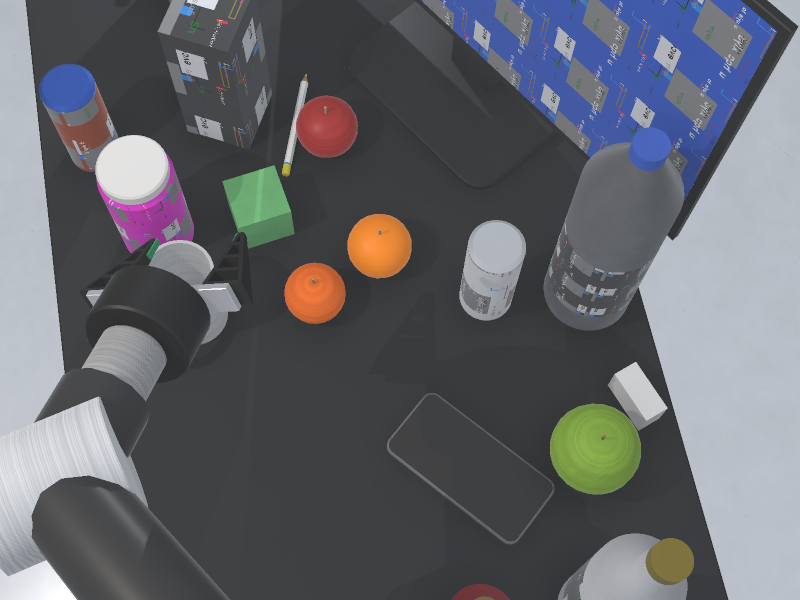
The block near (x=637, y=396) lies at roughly one thousand one hundred forty-four millimetres from the camera.
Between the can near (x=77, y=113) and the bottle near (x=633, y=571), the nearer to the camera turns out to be the bottle.
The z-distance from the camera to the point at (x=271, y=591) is one thousand one hundred ten millimetres.
